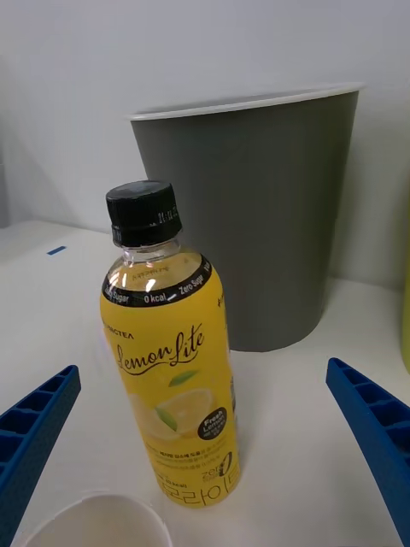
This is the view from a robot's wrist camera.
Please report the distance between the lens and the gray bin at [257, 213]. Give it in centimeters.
~26.0 centimeters

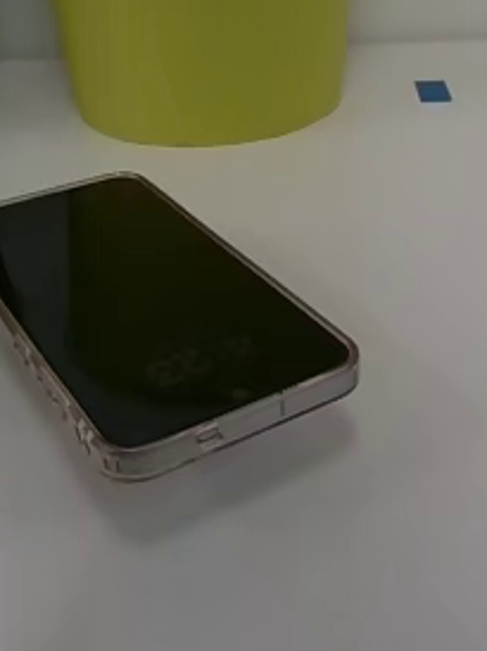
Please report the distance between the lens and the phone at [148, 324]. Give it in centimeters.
~28.3 centimeters

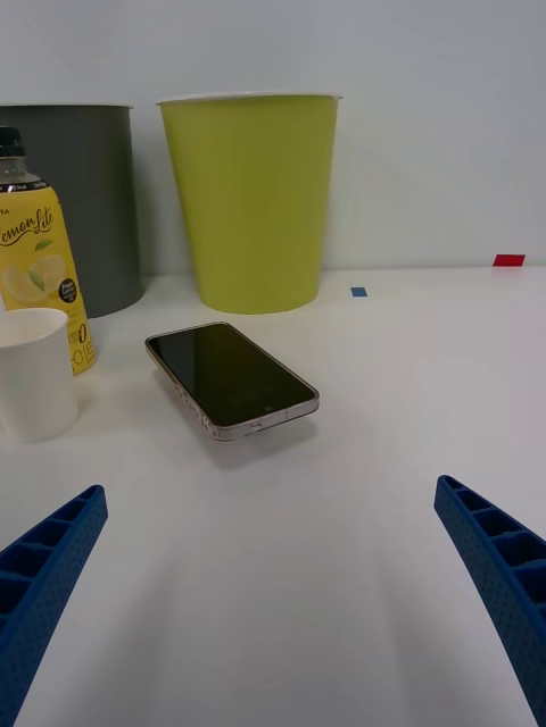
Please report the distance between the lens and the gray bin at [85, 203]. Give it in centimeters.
~48.5 centimeters

